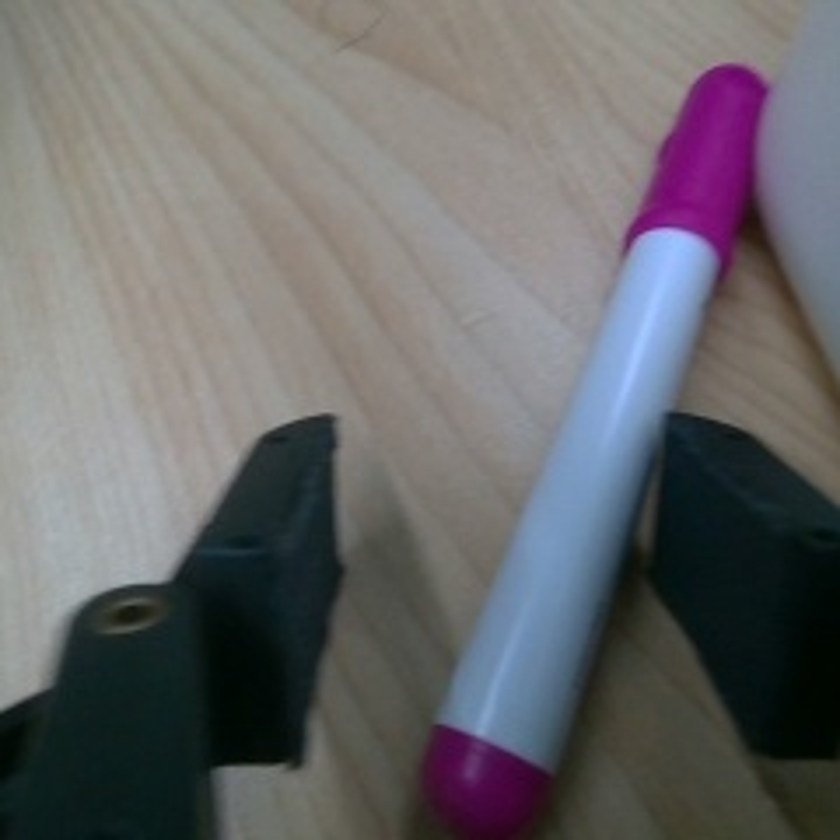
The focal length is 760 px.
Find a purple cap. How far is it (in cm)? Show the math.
Location: (698, 194)
Opposite edges: (662, 148), (751, 180)
Apparent size = √((751 − 662)² + (180 − 148)²) = 95 px
Physical size ≈ 1.6 cm
Depth = focal length × physical size / apparent size = 760 × 1.6 / 95 = 12.8 cm
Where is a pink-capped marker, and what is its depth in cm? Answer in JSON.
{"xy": [509, 708], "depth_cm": 9.0}
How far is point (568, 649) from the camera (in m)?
0.09
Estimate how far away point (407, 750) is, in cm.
9.8
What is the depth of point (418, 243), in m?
0.14
